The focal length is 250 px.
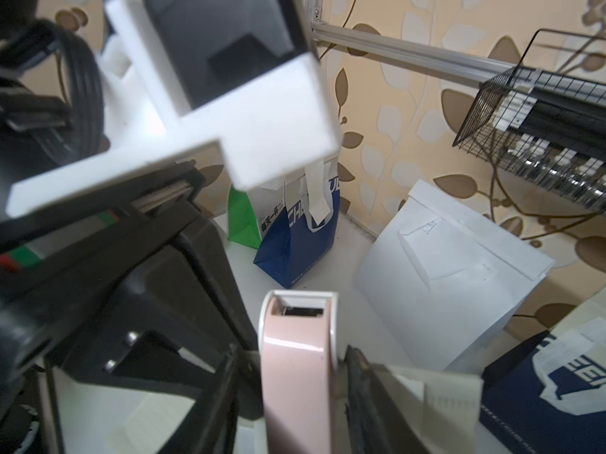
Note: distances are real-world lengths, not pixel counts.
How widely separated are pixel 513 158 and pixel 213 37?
0.422 metres

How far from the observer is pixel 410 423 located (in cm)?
9.2

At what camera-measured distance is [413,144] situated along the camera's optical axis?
59.6cm

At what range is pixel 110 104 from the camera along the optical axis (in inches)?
2.88

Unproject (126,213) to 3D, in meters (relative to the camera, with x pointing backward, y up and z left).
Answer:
(-0.097, 0.005, 0.070)

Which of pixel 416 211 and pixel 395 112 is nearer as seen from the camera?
pixel 416 211

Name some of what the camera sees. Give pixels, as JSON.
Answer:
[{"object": "receipt", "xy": [442, 397]}]

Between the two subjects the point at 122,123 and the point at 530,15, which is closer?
the point at 122,123

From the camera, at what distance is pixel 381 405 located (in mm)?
72

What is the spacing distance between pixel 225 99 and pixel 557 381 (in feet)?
1.655

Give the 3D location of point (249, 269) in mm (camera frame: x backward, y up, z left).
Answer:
(-592, -93, 125)

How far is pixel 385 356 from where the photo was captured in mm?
486

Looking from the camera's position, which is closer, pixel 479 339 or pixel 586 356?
pixel 586 356

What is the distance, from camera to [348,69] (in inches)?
25.18

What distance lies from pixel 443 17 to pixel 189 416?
2.124 feet

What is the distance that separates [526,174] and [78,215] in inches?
18.07

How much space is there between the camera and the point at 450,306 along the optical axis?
43.4cm

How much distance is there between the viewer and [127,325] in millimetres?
93
